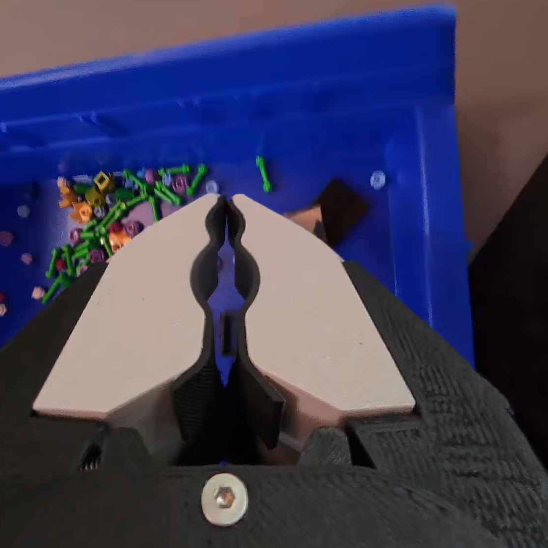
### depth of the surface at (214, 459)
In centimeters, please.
23.0

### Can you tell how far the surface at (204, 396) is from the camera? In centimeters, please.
7.5

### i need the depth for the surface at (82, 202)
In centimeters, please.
23.3

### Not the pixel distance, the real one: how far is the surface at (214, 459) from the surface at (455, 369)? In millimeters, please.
187

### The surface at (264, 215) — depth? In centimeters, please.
11.2

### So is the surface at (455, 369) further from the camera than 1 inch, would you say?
Yep

